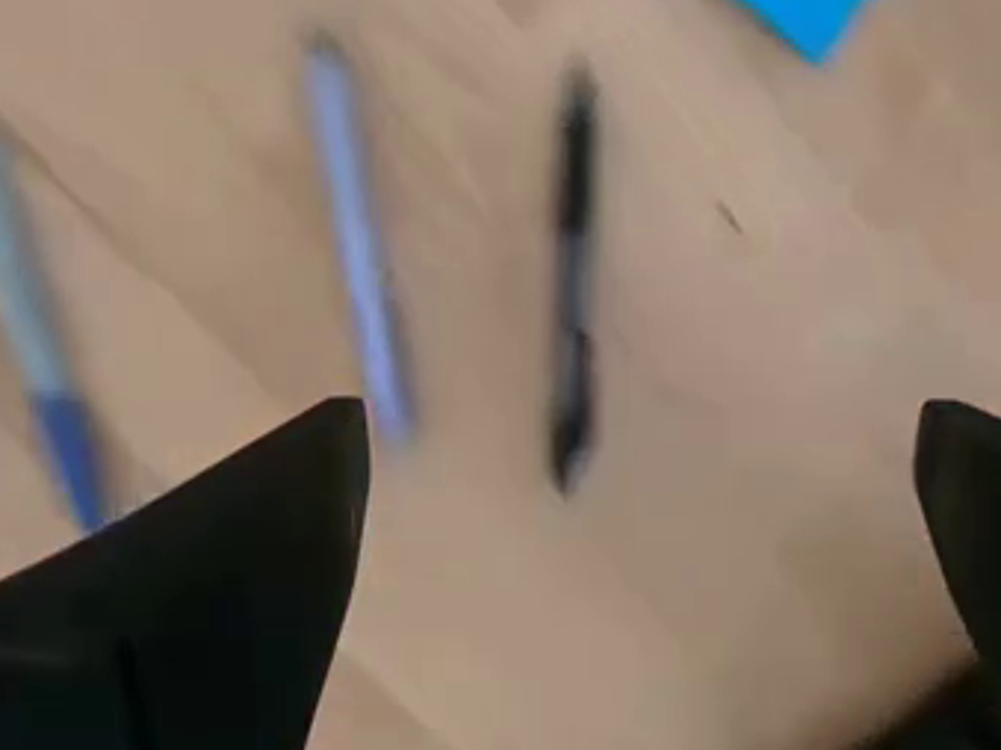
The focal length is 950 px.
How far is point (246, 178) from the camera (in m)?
0.30
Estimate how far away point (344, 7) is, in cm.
29.0
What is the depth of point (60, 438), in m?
0.30
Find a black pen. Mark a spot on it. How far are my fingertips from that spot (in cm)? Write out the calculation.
Where the fingertips would meet: at (636, 435), depth ≈ 10.9 cm
Black pen: at (577, 122), depth ≈ 30.0 cm
Forward = object depth − fingertip depth = 30.0 − 10.9 = 19.1 cm
Right of the fingertips ≈ 0.0 cm
Down from the fingertips ≈ -6.6 cm
Straight-line distance = √(forward² + right² + down²) = √(19.1² + 0.0² + (-6.6)²) = 20.2 cm
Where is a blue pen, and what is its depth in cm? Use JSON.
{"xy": [63, 417], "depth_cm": 30.4}
